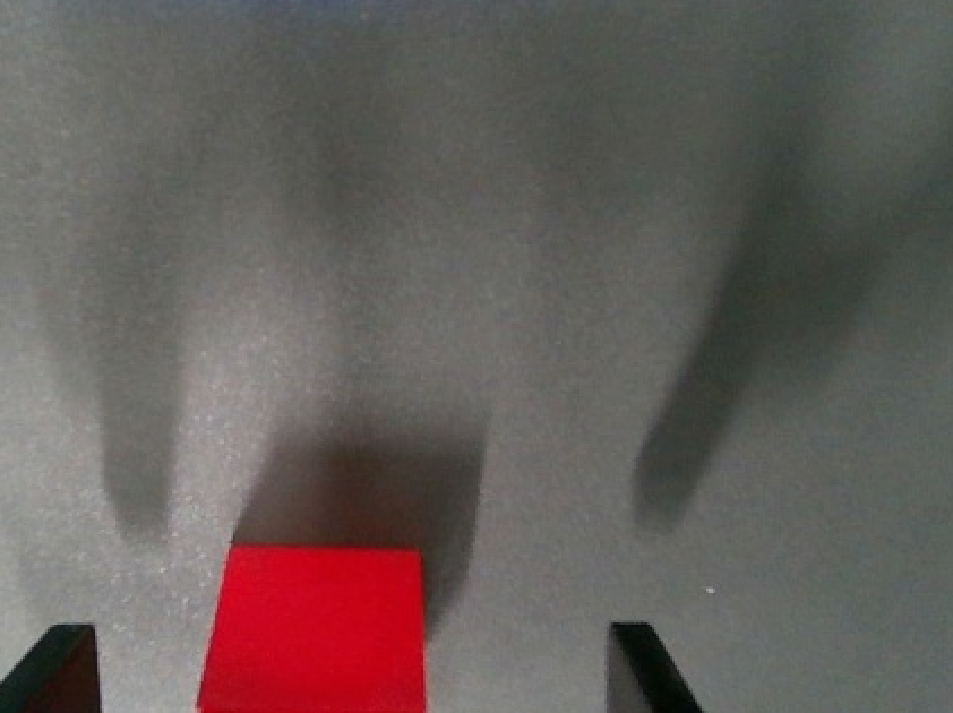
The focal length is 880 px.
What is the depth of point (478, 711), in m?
0.18
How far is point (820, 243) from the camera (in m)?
0.13
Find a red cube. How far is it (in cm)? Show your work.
Pixel: (313, 684)
Edges: (200, 693), (424, 693)
Size in the image = 424 - 200 = 224 px
Real size ~ 3.4 cm
Depth = focal length * real size / size in the image = 880 * 3.4 / 224 = 13.4 cm
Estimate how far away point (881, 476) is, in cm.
15.1
